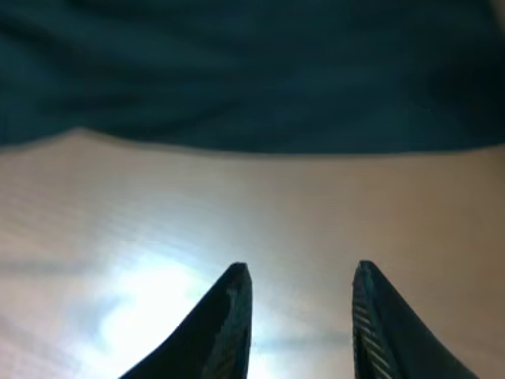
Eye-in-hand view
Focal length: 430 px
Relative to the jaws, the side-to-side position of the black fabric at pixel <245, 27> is 4.6 centimetres to the left.
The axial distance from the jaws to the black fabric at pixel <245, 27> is 26.8 centimetres.
